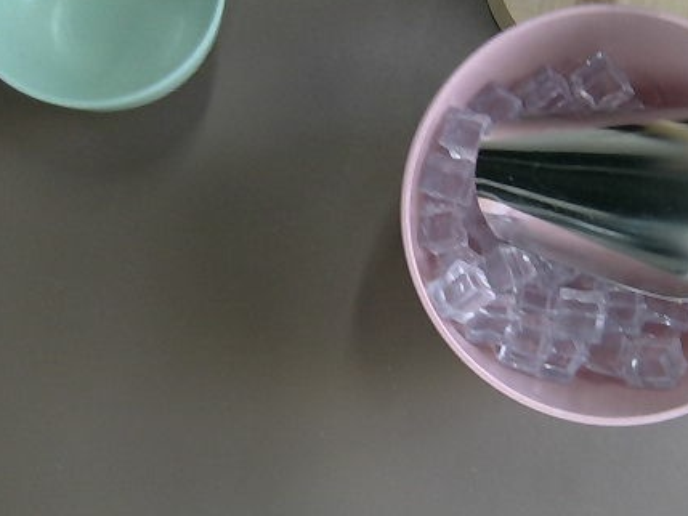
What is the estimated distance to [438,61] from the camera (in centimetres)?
44.1

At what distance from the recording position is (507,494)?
414 mm

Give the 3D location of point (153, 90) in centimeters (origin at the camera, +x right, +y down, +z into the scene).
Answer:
(-9.4, -8.3, 38.1)

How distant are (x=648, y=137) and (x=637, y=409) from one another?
0.13 metres

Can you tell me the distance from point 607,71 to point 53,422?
350 mm

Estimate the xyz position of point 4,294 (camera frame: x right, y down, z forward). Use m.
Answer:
(-0.187, 0.020, 0.426)

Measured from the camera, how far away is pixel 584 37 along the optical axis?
36.3 centimetres

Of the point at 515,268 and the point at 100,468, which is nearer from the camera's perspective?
the point at 515,268

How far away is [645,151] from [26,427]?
1.154 ft

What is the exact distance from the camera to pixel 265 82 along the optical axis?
17.28 inches

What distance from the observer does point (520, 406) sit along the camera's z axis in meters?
0.42

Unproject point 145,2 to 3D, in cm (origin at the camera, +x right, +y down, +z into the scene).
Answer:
(-11.1, -14.4, 43.7)

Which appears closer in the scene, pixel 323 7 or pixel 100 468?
pixel 100 468

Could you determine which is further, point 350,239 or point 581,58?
point 350,239

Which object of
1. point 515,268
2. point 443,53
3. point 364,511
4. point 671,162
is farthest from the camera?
point 443,53

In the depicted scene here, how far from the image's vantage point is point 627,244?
1.094ft

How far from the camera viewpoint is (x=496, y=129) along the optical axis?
0.36m

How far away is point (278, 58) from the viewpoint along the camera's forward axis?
17.34 inches

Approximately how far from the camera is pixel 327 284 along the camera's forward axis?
0.43 metres

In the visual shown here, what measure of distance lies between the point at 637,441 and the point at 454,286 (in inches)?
6.32

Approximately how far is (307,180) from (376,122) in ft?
0.17

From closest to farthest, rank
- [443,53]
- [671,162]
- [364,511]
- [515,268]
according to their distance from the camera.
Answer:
[671,162]
[515,268]
[364,511]
[443,53]

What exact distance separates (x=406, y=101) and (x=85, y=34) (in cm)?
18.4
